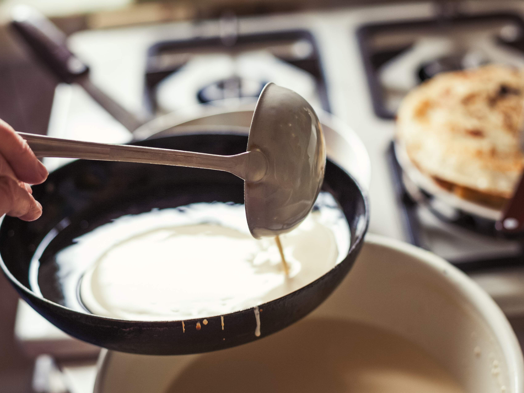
<question>How long is the frying pan rim at pixel (153, 324) in actual size?</question>
<answer>0.218 m.</answer>
<question>Depth estimate for the ladle handle at pixel (155, 156), please.</question>
<answer>Estimated at 0.472 m.</answer>
